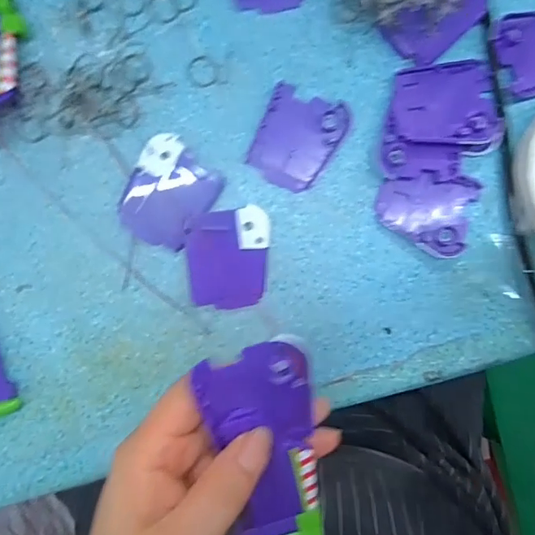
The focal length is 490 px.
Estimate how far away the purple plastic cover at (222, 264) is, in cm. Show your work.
Edges: (228, 210), (228, 309)
Actual size ≈ 6.2 cm
Size in pixels = 309 - 210 = 99 px
Distance from the camera = focal length × actual size / size in pixels = 490 × 6.2 / 99 = 30.7 cm
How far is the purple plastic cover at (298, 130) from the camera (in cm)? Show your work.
Edges: (318, 97), (280, 187)
Actual size ≈ 6.2 cm
Size in pixels = √((318 - 280)² + (187 - 97)²) = 98 px
Distance from the camera = focal length × actual size / size in pixels = 490 × 6.2 / 98 = 31.0 cm
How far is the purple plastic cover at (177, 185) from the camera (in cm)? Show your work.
Edges: (191, 154), (133, 237)
Actual size ≈ 6.2 cm
Size in pixels = √((191 - 133)² + (237 - 154)²) = 101 px
Distance from the camera = focal length × actual size / size in pixels = 490 × 6.2 / 101 = 30.1 cm
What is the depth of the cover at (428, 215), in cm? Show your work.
Edges: (375, 199), (476, 199)
Actual size ≈ 6.4 cm
Size in pixels = 476 - 375 = 101 px
Distance from the camera = focal length × actual size / size in pixels = 490 × 6.4 / 101 = 31.0 cm
